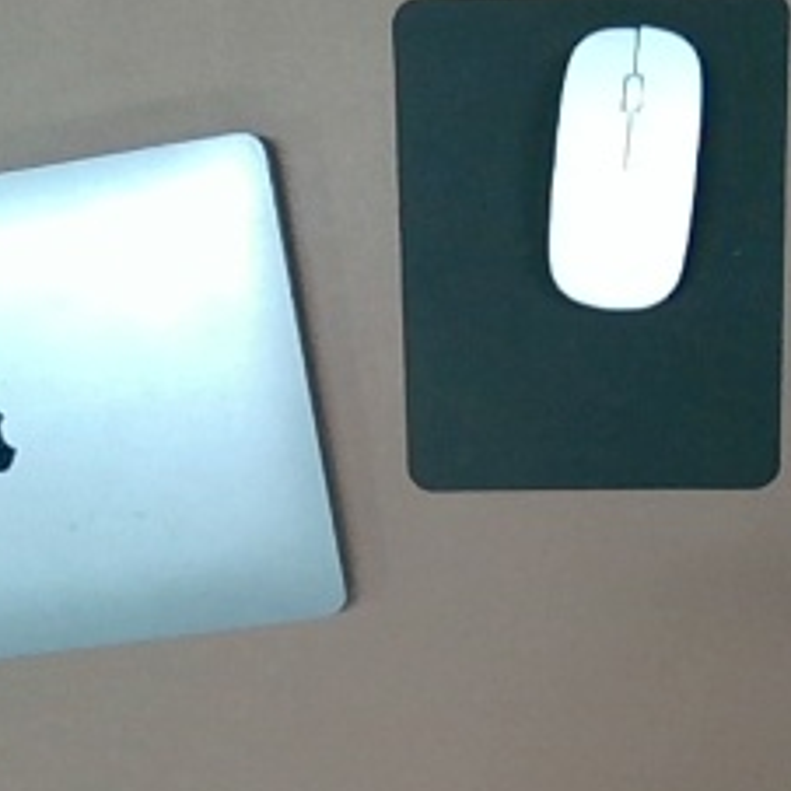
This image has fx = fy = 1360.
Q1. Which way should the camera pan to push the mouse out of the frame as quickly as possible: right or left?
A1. left

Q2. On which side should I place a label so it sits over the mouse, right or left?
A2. right

